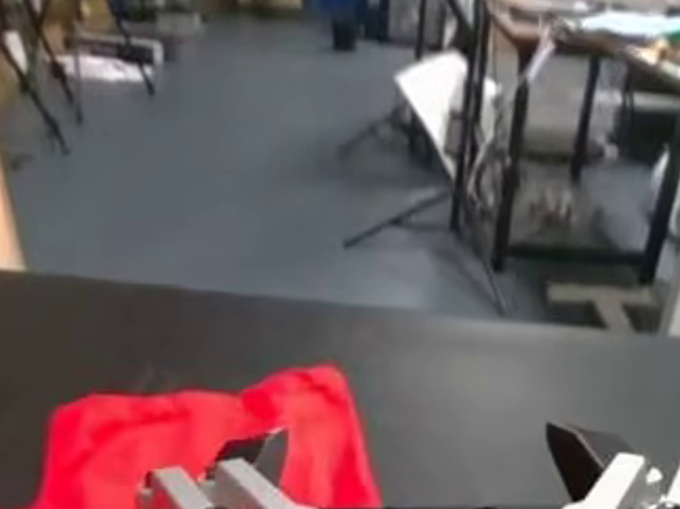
Where along the depth axis is pixel (337, 293), counting from the camera?
2.07m from the camera.
Could you tell me how far apart pixel (112, 211) and pixel (123, 78) really are?
That's roughly 1.99m.
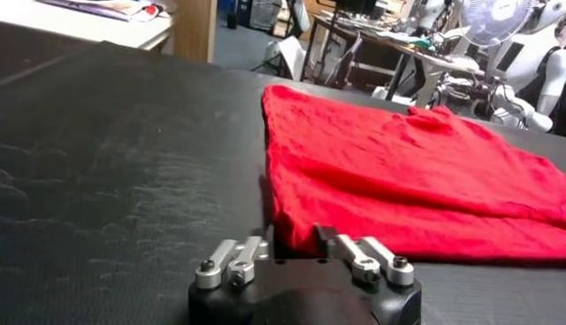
Where along the depth axis is pixel (368, 185), counting from the camera?
0.30m from the camera.
Could you tell me how far apart pixel (367, 168) and pixel (144, 66) really are?
That's roughly 0.39m.
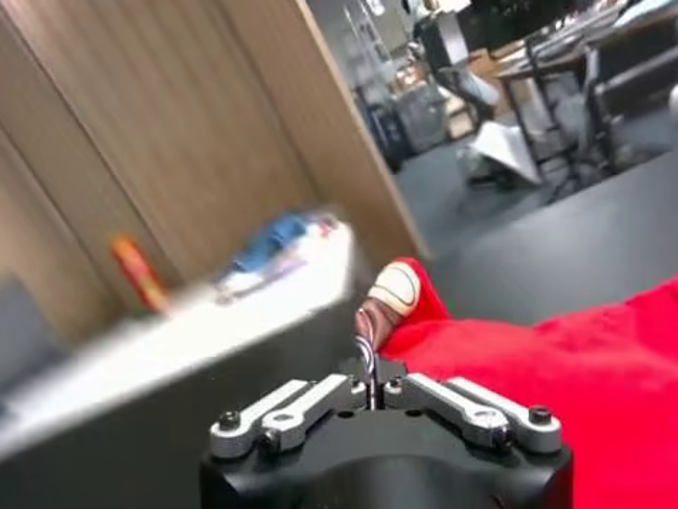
Where along the depth axis is pixel (259, 378), counting from the camera?
0.54m from the camera.
Could you tell me how far apart pixel (259, 378) and pixel (122, 390) really are?
That's roughly 0.35m.
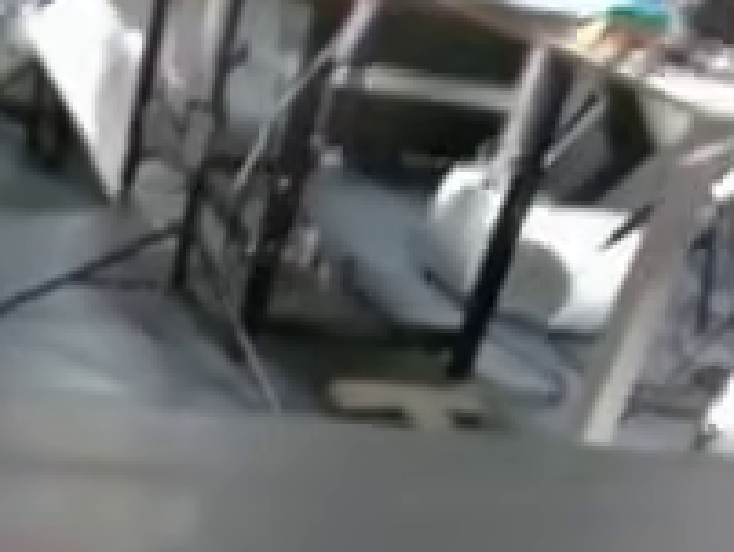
Where along the depth axis is pixel (586, 550), counting from the camera?
0.50m from the camera.
Could you tell me how far apart pixel (586, 550) and pixel (421, 327) really are?
That's roughly 2.22m.
